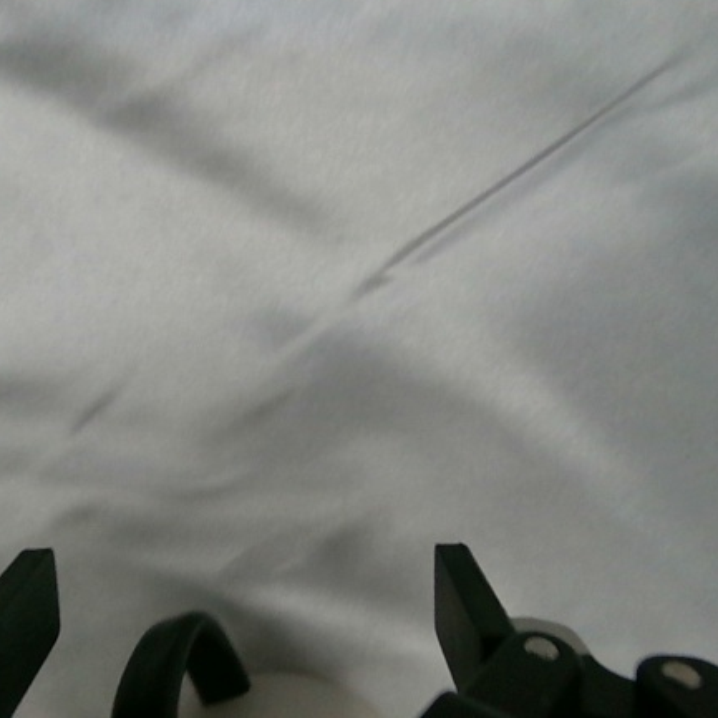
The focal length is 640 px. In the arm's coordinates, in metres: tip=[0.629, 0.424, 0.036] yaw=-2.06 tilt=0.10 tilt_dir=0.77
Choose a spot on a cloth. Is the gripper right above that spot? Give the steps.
Cloth: at (232, 262)
Spot straight below the gripper: (265, 503)
Gap right in the image ≈ -0.008 m
Gap up in the image ≈ 0.075 m
Image right, in the arm's axes = (cos(yaw), sin(yaw)) = (cos(-2.06), sin(-2.06)) = (-0.470, -0.883)
Image up, in the arm's axes = (-sin(yaw), cos(yaw)) = (0.883, -0.470)
Move = gap right × image right + gap up × image up = -0.008 × (-0.470, -0.883) + 0.075 × (0.883, -0.470) = (0.070, -0.028) m
New position = tip + move = (0.629, 0.424) + (0.070, -0.028) = (0.699, 0.396) m
Distance to move = √(0.070² + (-0.028)²) = 0.075 m
Lined up (within 0.02 m)? 0.075 ≥ 0.02, so no
